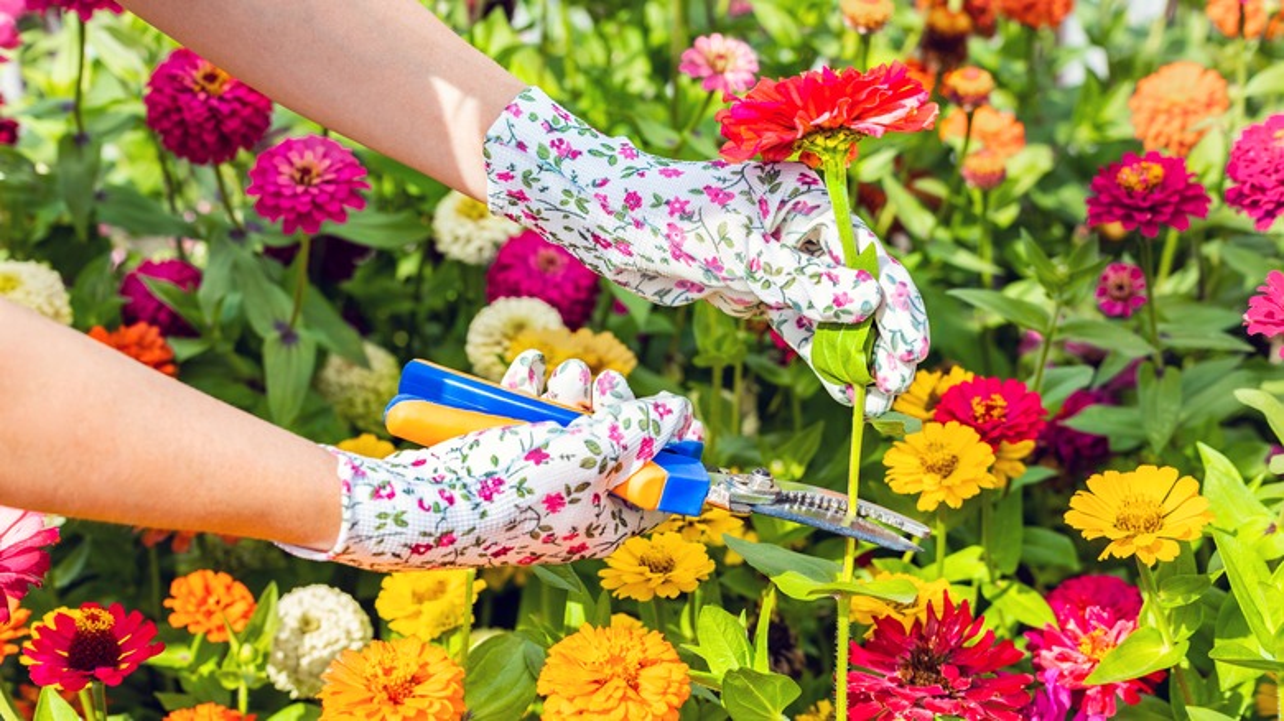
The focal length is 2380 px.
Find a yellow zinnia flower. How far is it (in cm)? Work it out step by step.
Location: (1139, 512)
Edges: (1065, 512), (1212, 514)
Span in pixels = √((1212 - 1065)² + (514 - 512)²) = 147 px
Physical span ≈ 5.7 cm
Depth = focal length · physical span / span in pixels = 2380 · 5.7 / 147 = 92.3 cm
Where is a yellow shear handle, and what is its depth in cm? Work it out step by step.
Location: (460, 423)
Edges: (390, 410), (664, 489)
Span in pixels = √((664 - 390)² + (489 - 410)²) = 285 px
Physical span ≈ 11.0 cm
Depth = focal length · physical span / span in pixels = 2380 · 11.0 / 285 = 91.9 cm
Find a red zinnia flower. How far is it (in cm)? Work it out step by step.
Location: (823, 112)
Edges: (723, 130), (927, 96)
Span in pixels = √((927 - 723)² + (130 - 96)²) = 207 px
Physical span ≈ 7.5 cm
Depth = focal length · physical span / span in pixels = 2380 · 7.5 / 207 = 86.2 cm
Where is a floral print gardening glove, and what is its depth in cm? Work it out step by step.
Location: (703, 232)
Edges: (486, 137), (927, 334)
Span in pixels = √((927 - 486)² + (334 - 137)²) = 483 px
Physical span ≈ 19.4 cm
Depth = focal length · physical span / span in pixels = 2380 · 19.4 / 483 = 95.6 cm
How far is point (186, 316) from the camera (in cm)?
125.4
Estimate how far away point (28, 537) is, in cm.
95.9
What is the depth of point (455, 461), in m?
0.881
